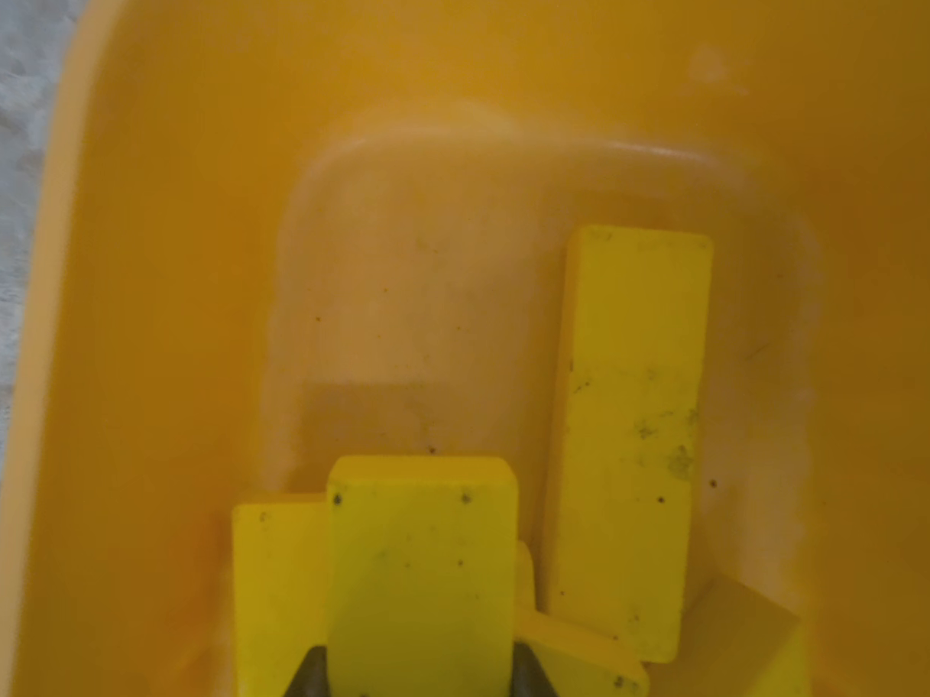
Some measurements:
[request] If the arm reached for the image centre instead of the yellow building block at (633, 316), which way would it need to shift to reach the yellow building block at (633, 316), right or left?
[reply] right
[request] Would the yellow building block at (633, 316) appear on the right or left if this photo were shown mirrored?
[reply] left
